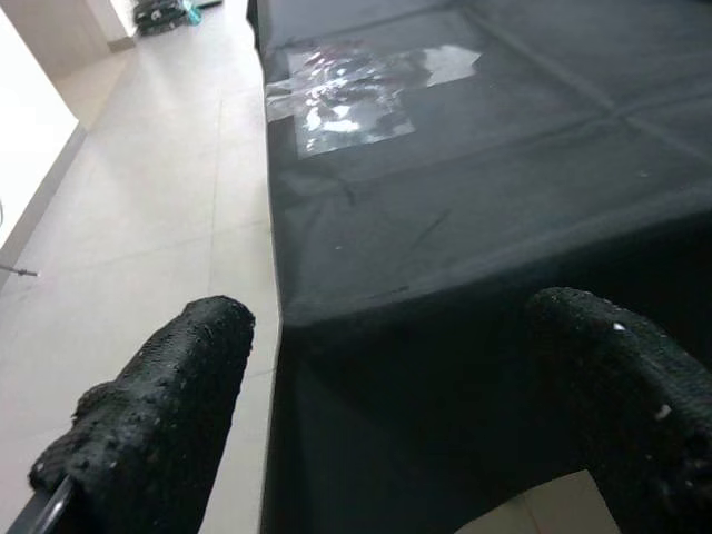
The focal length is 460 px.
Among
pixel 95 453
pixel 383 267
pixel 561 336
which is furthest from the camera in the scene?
pixel 383 267

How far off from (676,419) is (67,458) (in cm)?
7.8

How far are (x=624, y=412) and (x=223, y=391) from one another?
67 millimetres

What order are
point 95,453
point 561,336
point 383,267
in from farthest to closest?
point 383,267 > point 561,336 > point 95,453

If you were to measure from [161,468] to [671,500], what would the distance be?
2.66 inches

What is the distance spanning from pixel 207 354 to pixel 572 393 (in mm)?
62

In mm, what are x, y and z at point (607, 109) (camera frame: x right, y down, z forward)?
(158, -100, 286)

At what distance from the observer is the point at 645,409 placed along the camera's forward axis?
66 millimetres

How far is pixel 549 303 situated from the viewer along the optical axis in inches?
3.64

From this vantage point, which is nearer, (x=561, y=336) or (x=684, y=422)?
(x=684, y=422)

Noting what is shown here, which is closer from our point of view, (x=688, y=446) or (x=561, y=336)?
(x=688, y=446)

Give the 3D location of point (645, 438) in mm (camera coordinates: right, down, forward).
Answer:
(42, 25, 66)

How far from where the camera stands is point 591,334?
77 mm

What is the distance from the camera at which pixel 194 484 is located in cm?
6.9

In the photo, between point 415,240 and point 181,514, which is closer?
point 181,514

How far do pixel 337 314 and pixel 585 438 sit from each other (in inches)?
5.38

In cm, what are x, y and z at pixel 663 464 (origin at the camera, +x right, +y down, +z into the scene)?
(4.1, 2.7, 6.2)

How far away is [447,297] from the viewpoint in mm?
197

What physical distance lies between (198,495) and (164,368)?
0.021 metres

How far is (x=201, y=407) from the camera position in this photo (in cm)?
7.2

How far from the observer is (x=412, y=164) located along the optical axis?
28.1 cm

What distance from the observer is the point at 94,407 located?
0.200 ft

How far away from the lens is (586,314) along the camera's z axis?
0.270ft
